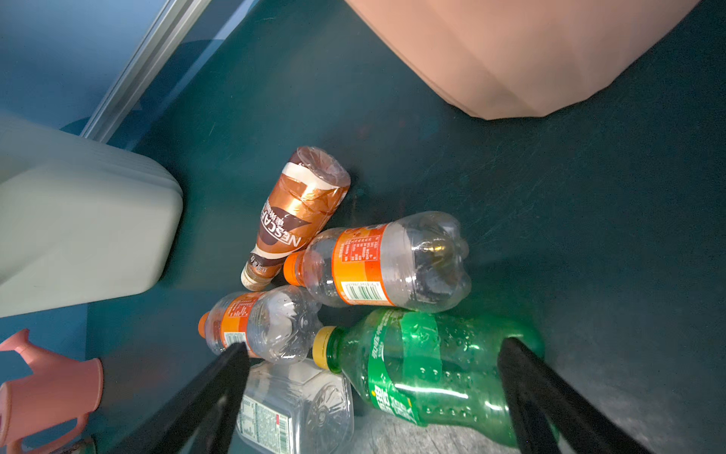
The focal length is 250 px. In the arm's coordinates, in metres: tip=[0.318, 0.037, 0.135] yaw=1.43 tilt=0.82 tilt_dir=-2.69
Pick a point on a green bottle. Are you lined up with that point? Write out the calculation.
Green bottle: pixel (417, 361)
Where the gripper would land if it went straight down: (426, 316)
Gap right in the picture ≈ -0.003 m
Gap up in the picture ≈ -0.023 m
Picture right, in the arm's axes = (cos(yaw), sin(yaw)) = (cos(1.43), sin(1.43)) = (0.140, 0.990)
Picture up, in the arm's axes = (-sin(yaw), cos(yaw)) = (-0.990, 0.140)
Move = gap right × picture right + gap up × picture up = -0.003 × (0.140, 0.990) + (-0.023) × (-0.990, 0.140) = (0.022, -0.006) m
Goal = tip + move = (0.318, 0.037) + (0.022, -0.006) = (0.340, 0.031) m
Distance to move = √(0.022² + (-0.006)²) = 0.023 m
Lined up (within 0.02 m)? 0.023 ≥ 0.02, so no
